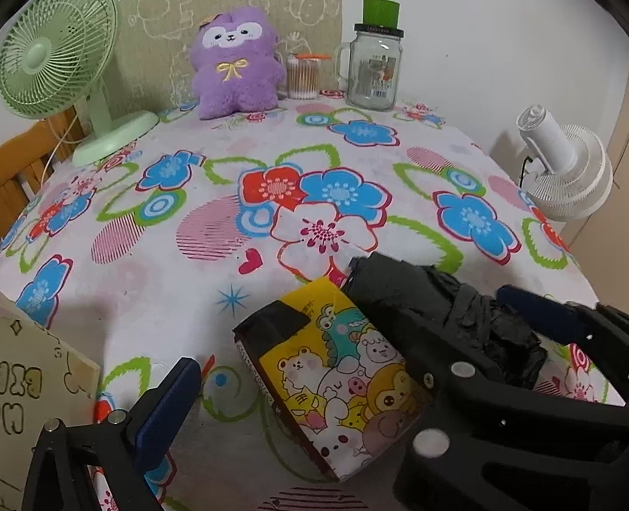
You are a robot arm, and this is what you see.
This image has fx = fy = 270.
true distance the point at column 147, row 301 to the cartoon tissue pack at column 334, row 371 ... 11.5cm
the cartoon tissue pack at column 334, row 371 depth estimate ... 9.0cm
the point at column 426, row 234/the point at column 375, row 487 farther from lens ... The point at column 426, row 234
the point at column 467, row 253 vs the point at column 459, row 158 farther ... The point at column 459, row 158
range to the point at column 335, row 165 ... 23.2cm
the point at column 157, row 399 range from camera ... 7.2cm
